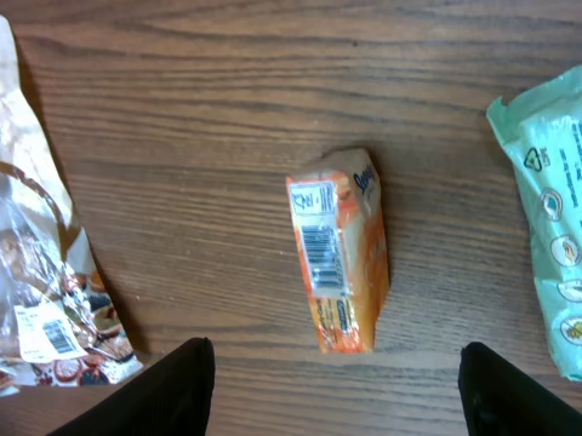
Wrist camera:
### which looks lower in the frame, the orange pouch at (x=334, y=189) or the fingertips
The fingertips are lower in the frame.

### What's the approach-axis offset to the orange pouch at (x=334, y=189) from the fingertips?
Close to 5.7 centimetres.

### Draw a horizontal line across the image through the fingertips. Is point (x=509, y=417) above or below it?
In the image, point (x=509, y=417) is below the fingertips.

